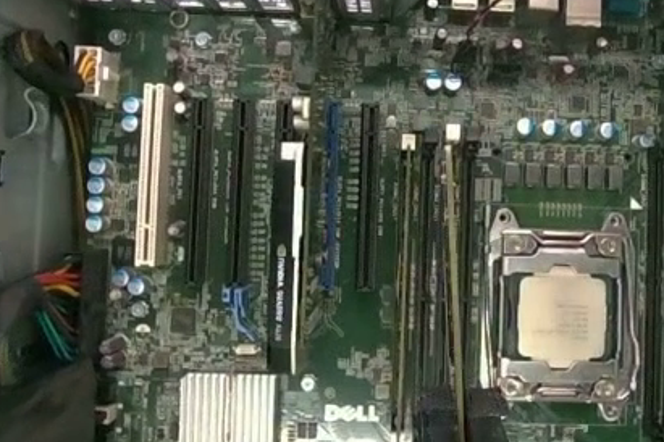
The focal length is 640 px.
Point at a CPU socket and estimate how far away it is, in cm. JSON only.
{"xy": [563, 287], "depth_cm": 31.0}
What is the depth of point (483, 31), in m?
0.319
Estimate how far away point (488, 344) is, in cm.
31.1
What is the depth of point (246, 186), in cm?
30.9
